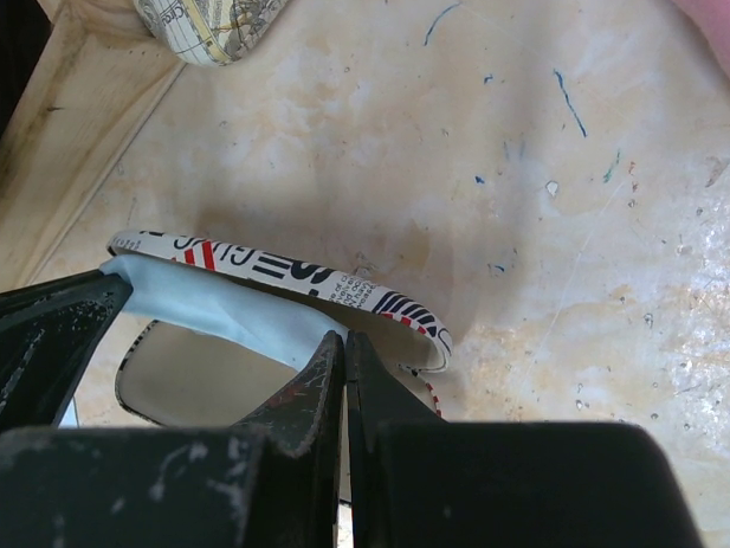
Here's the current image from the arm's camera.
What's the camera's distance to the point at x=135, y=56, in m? 0.194 metres
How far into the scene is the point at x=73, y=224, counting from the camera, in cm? 28.3 centimetres
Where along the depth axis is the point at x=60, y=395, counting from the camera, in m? 0.184 metres
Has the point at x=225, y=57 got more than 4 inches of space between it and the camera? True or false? true
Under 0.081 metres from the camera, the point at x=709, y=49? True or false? false
